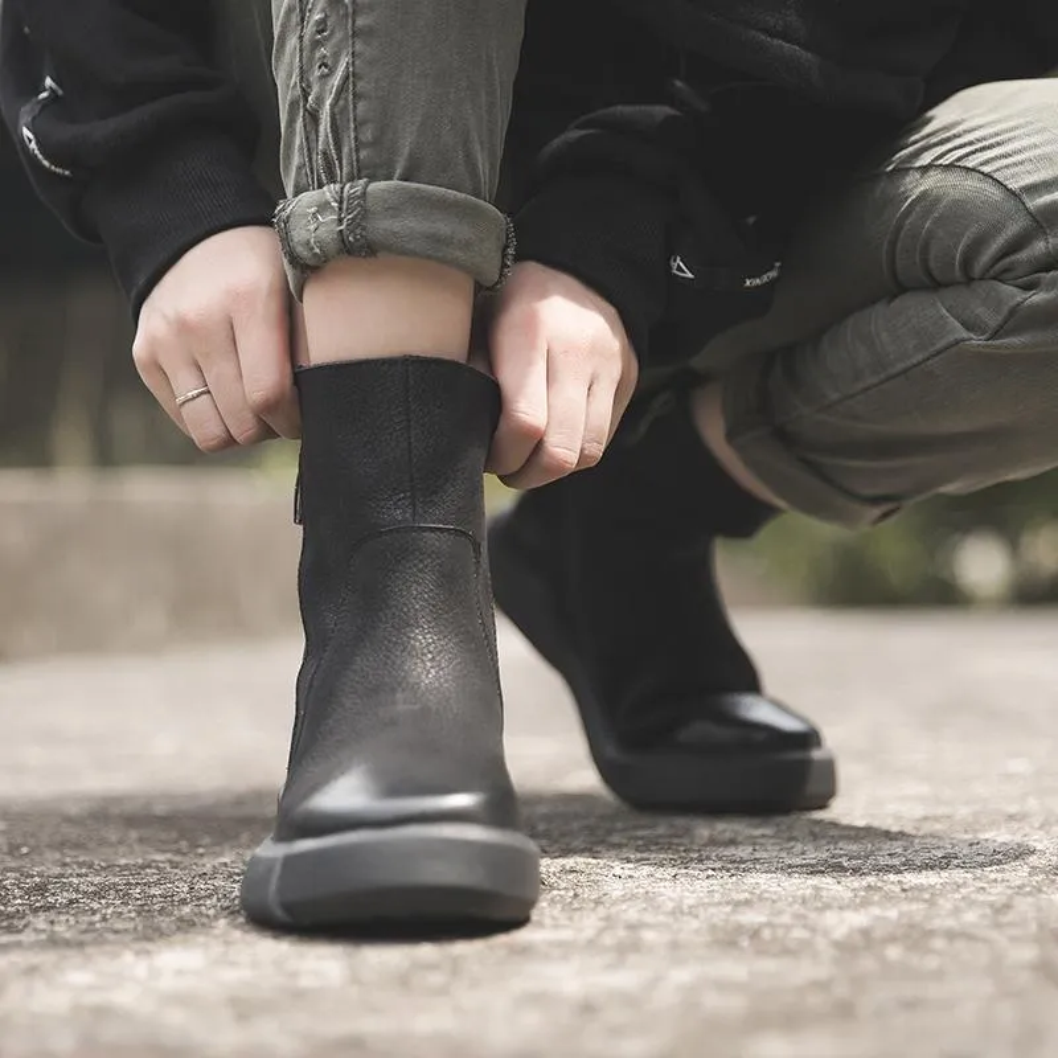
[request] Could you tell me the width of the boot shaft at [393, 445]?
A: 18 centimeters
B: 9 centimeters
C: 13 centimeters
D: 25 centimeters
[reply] B
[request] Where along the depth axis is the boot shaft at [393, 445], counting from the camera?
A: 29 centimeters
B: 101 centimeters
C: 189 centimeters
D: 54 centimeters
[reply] B
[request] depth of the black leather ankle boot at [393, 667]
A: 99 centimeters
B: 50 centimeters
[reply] A
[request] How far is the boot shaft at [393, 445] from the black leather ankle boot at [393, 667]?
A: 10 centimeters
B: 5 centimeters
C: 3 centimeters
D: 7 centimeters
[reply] A
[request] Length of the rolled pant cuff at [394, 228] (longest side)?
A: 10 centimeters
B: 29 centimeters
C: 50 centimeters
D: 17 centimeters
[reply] A
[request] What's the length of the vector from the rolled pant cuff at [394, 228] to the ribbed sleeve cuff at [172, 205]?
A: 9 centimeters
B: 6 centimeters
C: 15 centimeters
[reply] C
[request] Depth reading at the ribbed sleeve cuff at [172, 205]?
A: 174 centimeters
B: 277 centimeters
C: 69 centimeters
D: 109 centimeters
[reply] D
